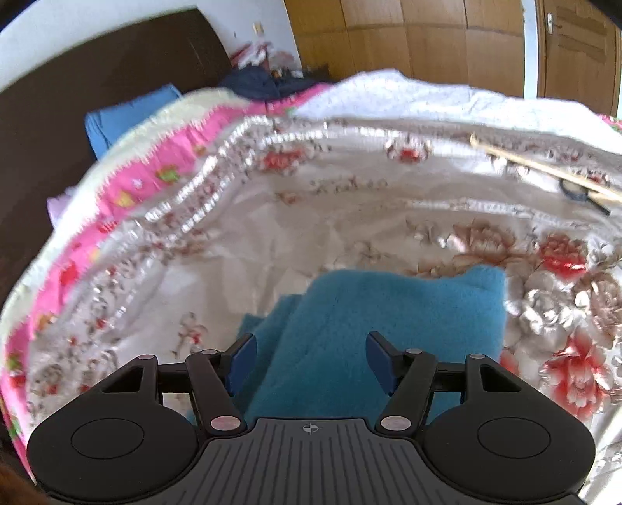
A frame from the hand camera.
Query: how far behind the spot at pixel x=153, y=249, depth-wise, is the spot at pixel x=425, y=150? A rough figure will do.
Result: 0.06 m
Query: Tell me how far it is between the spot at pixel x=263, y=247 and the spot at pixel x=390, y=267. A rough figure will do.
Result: 0.16 m
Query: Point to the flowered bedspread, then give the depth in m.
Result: x=331, y=202, 0.42 m
